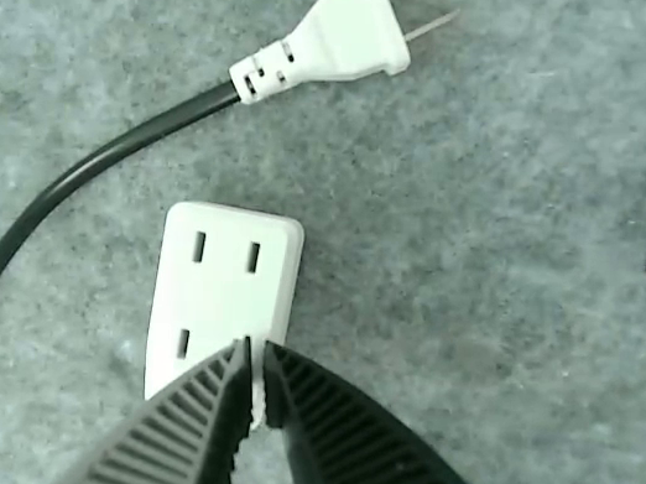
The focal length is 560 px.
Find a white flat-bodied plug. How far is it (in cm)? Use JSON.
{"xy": [334, 40], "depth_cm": 12.4}
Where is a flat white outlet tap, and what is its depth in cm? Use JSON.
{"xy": [218, 287], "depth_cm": 12.2}
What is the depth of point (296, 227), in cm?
12.5
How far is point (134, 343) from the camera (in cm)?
14.5
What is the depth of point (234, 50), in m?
0.138
